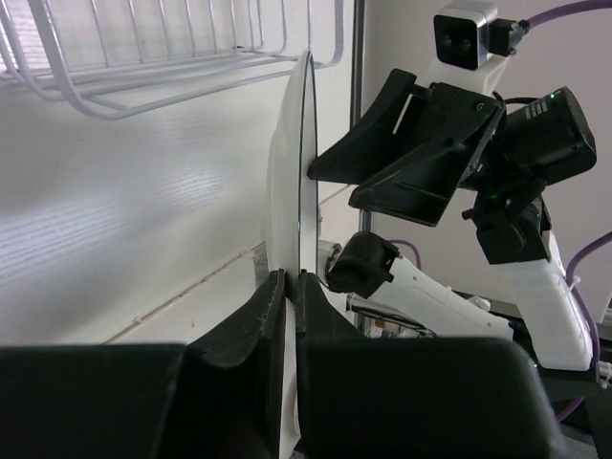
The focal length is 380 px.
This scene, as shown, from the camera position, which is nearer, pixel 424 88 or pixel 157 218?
pixel 424 88

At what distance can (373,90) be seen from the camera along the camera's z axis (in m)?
0.907

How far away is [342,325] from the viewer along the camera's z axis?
8.8 centimetres

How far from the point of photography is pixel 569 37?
0.696m

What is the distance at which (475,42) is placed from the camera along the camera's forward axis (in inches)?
10.72

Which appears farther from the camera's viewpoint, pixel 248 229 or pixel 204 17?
pixel 248 229

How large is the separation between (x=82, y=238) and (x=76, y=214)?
2.0cm

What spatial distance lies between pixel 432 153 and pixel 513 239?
16.6 cm

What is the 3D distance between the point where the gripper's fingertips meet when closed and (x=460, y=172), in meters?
0.186

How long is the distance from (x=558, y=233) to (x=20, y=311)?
94.1cm

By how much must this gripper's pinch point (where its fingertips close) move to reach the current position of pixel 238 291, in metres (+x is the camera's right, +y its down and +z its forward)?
(-0.088, 0.063, 0.349)

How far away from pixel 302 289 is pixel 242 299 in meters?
0.408

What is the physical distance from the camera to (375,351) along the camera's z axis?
0.109 ft

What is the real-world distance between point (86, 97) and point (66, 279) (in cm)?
14.3

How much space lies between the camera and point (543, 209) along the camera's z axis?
0.398 metres

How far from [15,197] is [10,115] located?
0.178 ft

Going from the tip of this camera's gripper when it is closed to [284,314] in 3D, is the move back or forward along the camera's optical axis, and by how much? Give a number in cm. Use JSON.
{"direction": "back", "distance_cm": 2.6}

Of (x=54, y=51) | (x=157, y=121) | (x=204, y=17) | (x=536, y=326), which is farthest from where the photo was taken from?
(x=536, y=326)

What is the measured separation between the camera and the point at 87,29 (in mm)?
275

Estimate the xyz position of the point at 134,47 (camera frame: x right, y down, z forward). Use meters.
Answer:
(-0.147, -0.153, 0.310)

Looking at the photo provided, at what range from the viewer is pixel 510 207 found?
1.175ft

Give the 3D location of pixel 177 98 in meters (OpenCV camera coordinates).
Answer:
(-0.126, -0.125, 0.356)

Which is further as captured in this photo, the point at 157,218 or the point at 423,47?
the point at 423,47

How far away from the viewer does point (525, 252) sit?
38.2 centimetres

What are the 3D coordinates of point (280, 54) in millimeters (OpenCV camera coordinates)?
(-38, -231, 490)

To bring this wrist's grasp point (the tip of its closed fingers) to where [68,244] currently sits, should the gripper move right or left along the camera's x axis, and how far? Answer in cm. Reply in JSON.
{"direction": "left", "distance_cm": 18.2}

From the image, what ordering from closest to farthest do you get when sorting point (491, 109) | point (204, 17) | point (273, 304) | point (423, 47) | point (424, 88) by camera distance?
point (273, 304)
point (491, 109)
point (424, 88)
point (204, 17)
point (423, 47)
